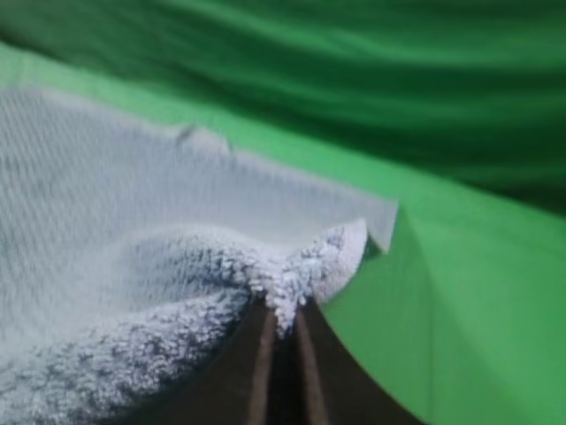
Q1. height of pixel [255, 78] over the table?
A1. 2.2 cm.

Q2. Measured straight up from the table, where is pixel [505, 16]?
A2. 15.2 cm.

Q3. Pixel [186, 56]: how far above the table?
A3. 2.5 cm.

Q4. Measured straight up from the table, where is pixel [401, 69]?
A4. 8.3 cm.

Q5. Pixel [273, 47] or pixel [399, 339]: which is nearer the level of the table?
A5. Pixel [399, 339].

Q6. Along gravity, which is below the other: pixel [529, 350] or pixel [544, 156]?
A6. Pixel [529, 350].

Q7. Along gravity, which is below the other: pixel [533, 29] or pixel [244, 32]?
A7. Pixel [244, 32].

